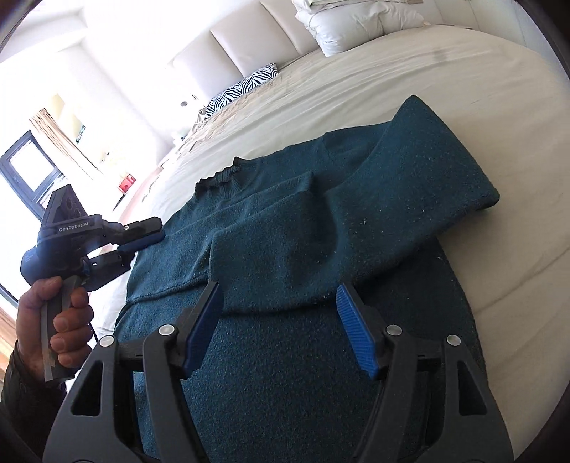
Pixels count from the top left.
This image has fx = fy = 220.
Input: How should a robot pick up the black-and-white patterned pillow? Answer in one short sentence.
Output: Pinch it gently by an edge or corner and lift slowly, since it is likely soft and will change shape.
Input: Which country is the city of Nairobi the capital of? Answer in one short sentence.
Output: Nairobi is the capital of Kenya.
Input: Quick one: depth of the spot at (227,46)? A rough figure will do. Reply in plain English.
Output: The depth is 1.2 m.
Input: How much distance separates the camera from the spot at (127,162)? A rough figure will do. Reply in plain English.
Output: I'd say 1.8 m.
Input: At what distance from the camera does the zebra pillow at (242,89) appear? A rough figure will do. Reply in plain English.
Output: Close to 1.3 m.
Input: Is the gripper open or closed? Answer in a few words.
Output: It looks open.
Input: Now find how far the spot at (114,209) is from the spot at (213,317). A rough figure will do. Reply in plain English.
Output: Best guess: 2.6 m.
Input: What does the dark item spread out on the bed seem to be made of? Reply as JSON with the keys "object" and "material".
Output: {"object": "dark item spread out on the bed", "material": "fabric"}
